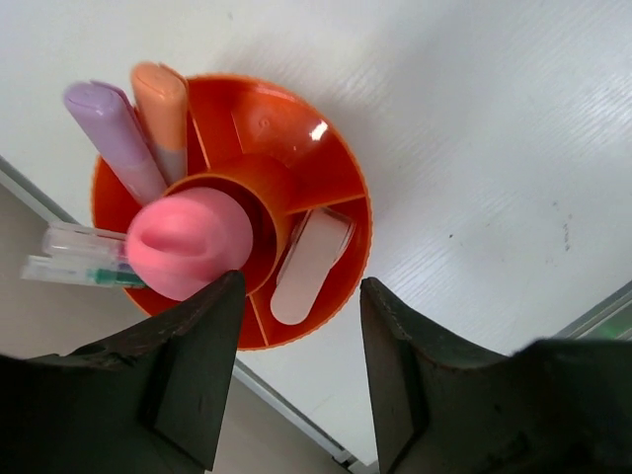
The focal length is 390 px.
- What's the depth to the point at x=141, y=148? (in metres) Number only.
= 0.180
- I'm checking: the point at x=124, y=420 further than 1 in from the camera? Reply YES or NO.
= YES
